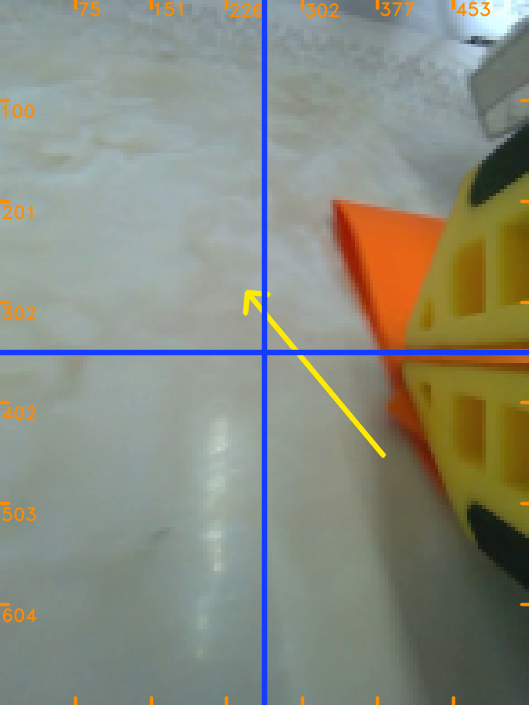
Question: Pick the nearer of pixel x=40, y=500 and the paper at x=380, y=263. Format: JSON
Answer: {"estimate": "pixel x=40, y=500"}

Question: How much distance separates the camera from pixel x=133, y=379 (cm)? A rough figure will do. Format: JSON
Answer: {"estimate_cm": 8}

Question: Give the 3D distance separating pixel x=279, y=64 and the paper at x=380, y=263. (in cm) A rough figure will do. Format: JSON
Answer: {"estimate_cm": 23}

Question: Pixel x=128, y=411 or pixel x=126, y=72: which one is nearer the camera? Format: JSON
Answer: {"estimate": "pixel x=128, y=411"}

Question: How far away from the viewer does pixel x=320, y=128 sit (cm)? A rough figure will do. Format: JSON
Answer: {"estimate_cm": 20}

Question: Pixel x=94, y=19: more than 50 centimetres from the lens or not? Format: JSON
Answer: {"estimate": false}

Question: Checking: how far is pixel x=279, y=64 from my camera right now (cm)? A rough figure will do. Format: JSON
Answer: {"estimate_cm": 27}

